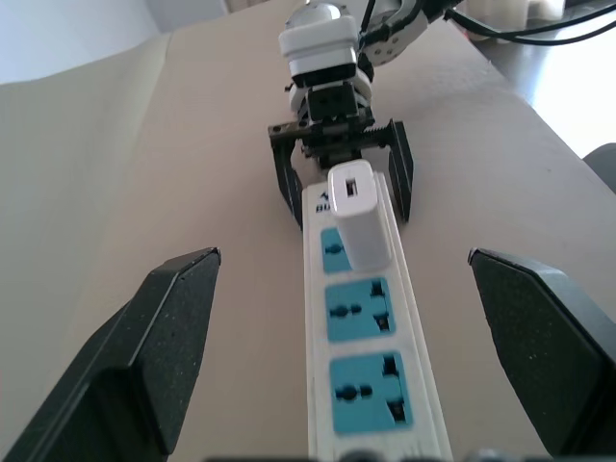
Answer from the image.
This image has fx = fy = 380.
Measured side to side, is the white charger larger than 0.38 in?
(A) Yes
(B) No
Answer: A
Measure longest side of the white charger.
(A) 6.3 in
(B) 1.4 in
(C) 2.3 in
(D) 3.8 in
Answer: C
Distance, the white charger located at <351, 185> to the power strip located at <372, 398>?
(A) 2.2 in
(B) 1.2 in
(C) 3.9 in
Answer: C
